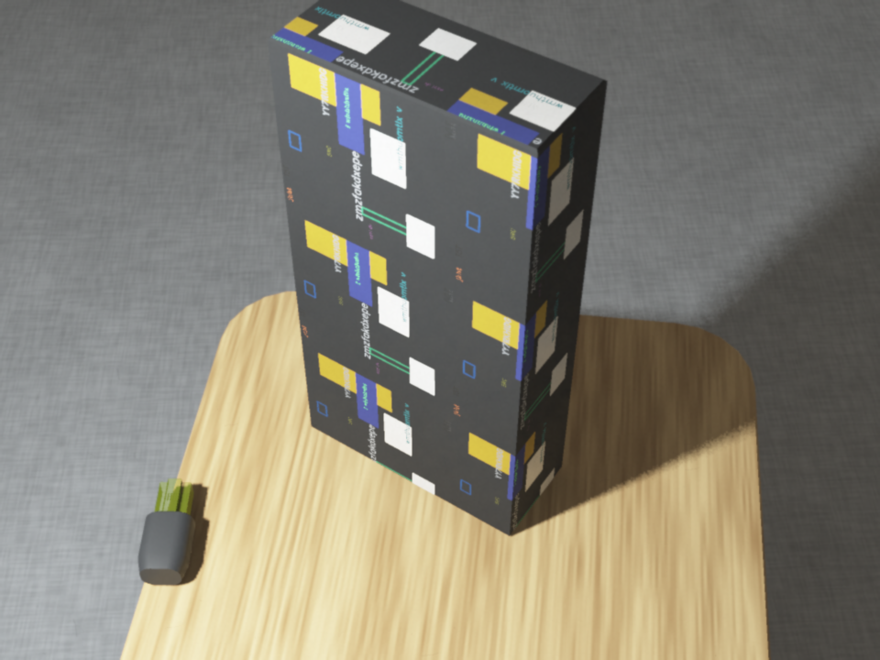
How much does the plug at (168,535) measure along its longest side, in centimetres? The span of the plug at (168,535) along its longest direction is 4.0 centimetres.
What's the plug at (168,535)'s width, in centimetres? Side to side, the width of the plug at (168,535) is about 1.7 centimetres.
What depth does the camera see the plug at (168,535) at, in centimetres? From where the picture was taken, the plug at (168,535) is about 46.1 centimetres away.
